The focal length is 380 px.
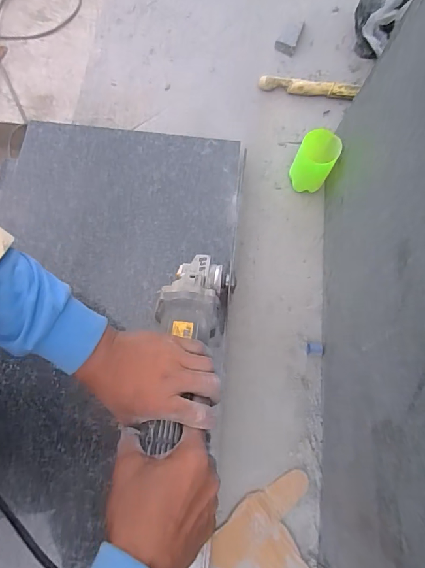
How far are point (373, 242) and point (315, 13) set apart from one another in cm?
57.0

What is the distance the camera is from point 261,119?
2.076ft

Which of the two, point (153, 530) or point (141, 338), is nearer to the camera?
point (153, 530)

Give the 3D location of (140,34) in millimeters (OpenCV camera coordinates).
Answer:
(-134, -459, 678)

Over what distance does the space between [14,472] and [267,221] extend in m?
0.468

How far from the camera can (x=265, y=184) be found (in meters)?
0.615

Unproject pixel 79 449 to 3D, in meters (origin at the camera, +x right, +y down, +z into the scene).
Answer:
(-0.160, 0.197, 0.473)

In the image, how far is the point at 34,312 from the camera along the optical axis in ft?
1.107

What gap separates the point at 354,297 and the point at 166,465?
0.879 ft

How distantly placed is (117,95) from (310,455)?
63.2 cm

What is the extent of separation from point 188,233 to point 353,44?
491mm

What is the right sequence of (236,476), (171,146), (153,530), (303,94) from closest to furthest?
(153,530) < (236,476) < (171,146) < (303,94)

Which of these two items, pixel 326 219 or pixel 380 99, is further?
pixel 326 219

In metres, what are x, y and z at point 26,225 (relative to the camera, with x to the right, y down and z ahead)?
(-0.267, -0.084, 0.542)

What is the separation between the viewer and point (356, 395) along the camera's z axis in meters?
0.420

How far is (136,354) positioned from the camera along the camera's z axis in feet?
1.238

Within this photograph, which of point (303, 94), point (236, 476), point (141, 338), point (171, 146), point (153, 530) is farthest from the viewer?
point (303, 94)

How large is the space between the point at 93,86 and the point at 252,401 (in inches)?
22.36

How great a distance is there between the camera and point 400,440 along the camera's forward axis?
0.330 m

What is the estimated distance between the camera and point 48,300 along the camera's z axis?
1.131ft

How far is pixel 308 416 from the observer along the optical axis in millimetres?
525

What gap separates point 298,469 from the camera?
51.1 cm

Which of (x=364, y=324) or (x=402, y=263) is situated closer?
(x=402, y=263)
